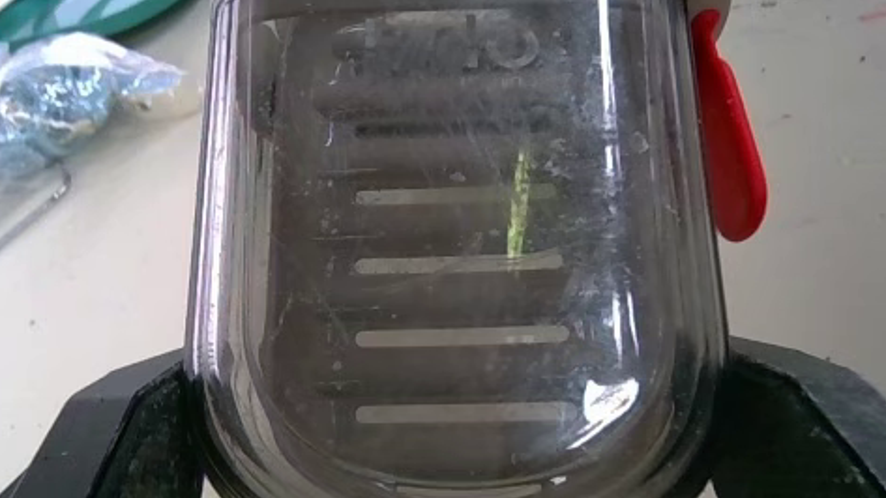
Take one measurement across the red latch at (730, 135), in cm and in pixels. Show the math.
Physical size ≈ 3.3 cm
Endpoints: (714, 11), (745, 239)
Size in pixels = √((745 − 714)² + (239 − 11)²) = 230 px
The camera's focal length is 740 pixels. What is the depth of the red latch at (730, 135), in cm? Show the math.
Depth = focal length × physical size / size in pixels = 740 × 3.3 / 230 = 10.6 cm
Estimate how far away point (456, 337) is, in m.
0.087
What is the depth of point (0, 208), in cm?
36.9
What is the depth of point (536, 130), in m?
0.091
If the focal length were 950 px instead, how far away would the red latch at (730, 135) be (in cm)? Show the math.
Depth = focal length × physical size / size in pixels = 950 × 3.3 / 230 = 13.6 cm
